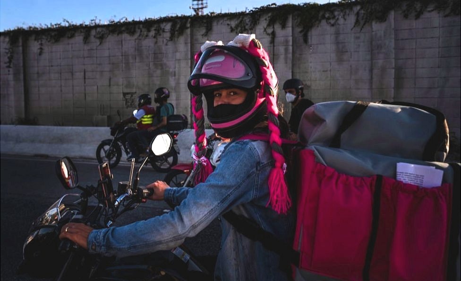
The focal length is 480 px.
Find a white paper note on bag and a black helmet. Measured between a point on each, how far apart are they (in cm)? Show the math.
White paper note on bag: at (419, 175), depth ≈ 133.1 cm
Black helmet: at (228, 76), depth ≈ 152.1 cm
Offset across the image ≈ 60.8 cm
Depth offset = 152.1 - 133.1 = 19.0 cm
Total distance = sqrt(offset across the image^2 + depth offset^2) = sqrt(60.8^2 + 19.0^2) = 63.7 cm
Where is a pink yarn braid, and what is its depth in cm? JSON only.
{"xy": [274, 129], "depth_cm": 147.5}
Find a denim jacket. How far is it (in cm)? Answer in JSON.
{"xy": [208, 206], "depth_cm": 137.5}
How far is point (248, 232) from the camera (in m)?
1.464
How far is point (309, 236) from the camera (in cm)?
140.0
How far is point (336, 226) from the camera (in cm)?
135.2
